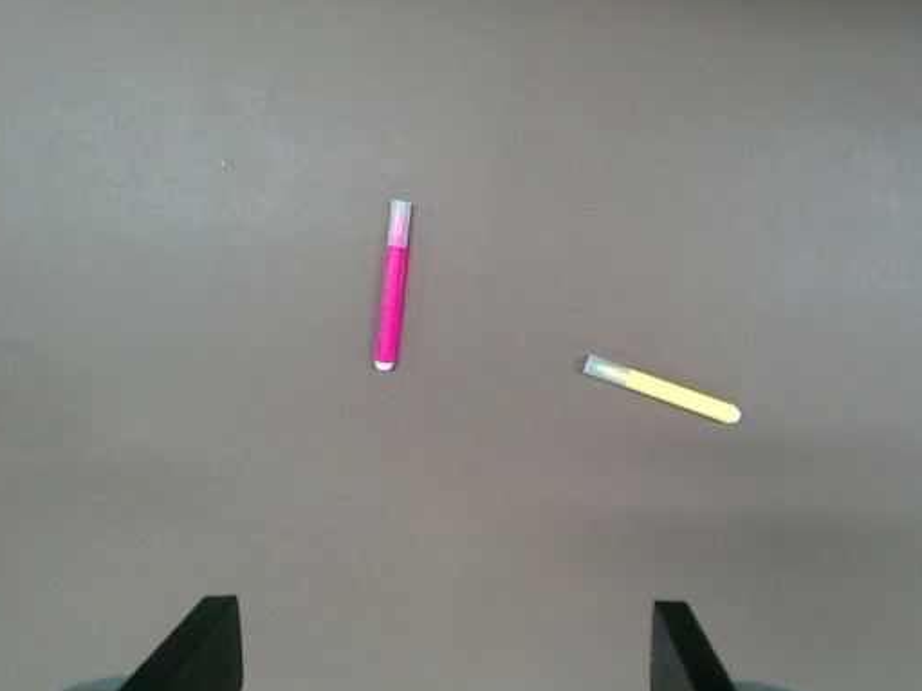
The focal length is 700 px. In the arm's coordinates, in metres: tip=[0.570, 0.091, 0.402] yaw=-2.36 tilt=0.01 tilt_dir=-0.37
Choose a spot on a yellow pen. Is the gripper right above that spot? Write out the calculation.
Yellow pen: pixel (626, 377)
Going straight down, the gripper lands at: (485, 384)
Offset right in the picture ≈ 0.115 m
Offset up in the picture ≈ 0.005 m
Picture right, in the arm's axes = (cos(yaw), sin(yaw)) = (cos(-2.36), sin(-2.36)) = (-0.710, -0.704)
Picture up, in the arm's axes = (-sin(yaw), cos(yaw)) = (0.704, -0.710)
Move = offset right × picture right + offset up × picture up = 0.115 × (-0.710, -0.704) + 0.005 × (0.704, -0.710) = (-0.078, -0.085) m
Target = tip + move = (0.570, 0.091) + (-0.078, -0.085) = (0.492, 0.006) m
Distance to move = √((-0.078)² + (-0.085)²) = 0.115 m
Lined up (within 0.02 m)? 0.115 ≥ 0.02, so no
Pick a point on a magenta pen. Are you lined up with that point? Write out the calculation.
Magenta pen: pixel (401, 208)
Going straight down, the gripper lands at: (485, 384)
Offset right in the picture ≈ -0.062 m
Offset up in the picture ≈ 0.140 m
Picture right, in the arm's axes = (cos(yaw), sin(yaw)) = (cos(-2.36), sin(-2.36)) = (-0.710, -0.704)
Picture up, in the arm's axes = (-sin(yaw), cos(yaw)) = (0.704, -0.710)
Move = offset right × picture right + offset up × picture up = -0.062 × (-0.710, -0.704) + 0.140 × (0.704, -0.710) = (0.143, -0.056) m
Target = tip + move = (0.570, 0.091) + (0.143, -0.056) = (0.713, 0.035) m
Distance to move = √(0.143² + (-0.056)²) = 0.154 m
Lined up (within 0.02 m)? 0.154 ≥ 0.02, so no
